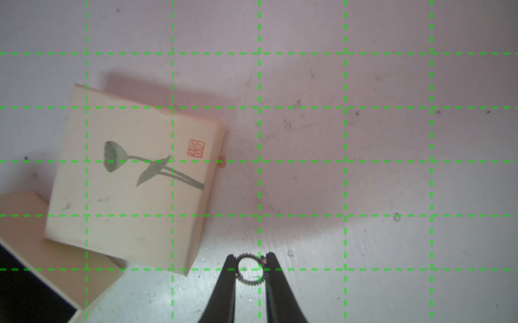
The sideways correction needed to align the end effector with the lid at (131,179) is 0.071 metres left.
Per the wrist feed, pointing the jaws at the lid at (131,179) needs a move up.
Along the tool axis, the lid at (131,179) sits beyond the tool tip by 0.027 metres.
